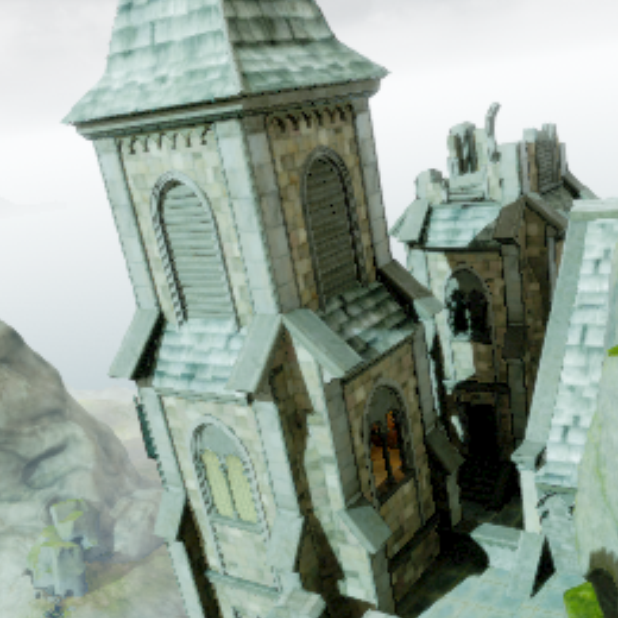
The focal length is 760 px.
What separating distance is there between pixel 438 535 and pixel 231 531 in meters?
6.45

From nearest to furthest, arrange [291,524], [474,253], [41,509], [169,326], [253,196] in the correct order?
[253,196]
[291,524]
[169,326]
[474,253]
[41,509]

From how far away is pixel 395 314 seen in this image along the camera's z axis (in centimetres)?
2060

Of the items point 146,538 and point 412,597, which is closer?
point 412,597

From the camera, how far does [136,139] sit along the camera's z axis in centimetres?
1903

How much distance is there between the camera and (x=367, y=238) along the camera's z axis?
67.7ft

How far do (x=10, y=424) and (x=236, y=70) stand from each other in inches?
2461

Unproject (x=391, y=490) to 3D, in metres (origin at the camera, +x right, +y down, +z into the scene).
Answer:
(2.27, 4.99, 20.27)

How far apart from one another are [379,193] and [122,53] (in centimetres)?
710

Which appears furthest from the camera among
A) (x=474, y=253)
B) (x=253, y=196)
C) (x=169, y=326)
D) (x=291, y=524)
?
(x=474, y=253)

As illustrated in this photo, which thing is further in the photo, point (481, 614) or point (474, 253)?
point (474, 253)

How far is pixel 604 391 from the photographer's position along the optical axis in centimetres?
1128

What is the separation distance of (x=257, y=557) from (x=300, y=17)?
1381cm

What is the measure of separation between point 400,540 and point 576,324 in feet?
26.3

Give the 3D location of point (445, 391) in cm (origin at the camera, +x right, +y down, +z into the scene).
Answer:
(608, 366, 3285)

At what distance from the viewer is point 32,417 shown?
239 feet

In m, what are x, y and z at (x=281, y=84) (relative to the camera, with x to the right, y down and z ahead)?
(-0.51, -4.82, 17.25)

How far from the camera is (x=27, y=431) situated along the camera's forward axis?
7237 centimetres

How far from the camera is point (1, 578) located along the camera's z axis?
219ft

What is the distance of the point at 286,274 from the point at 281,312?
903 millimetres

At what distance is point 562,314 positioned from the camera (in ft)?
71.2

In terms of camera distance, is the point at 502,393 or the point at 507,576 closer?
the point at 507,576

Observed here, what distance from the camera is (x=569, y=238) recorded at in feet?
74.3
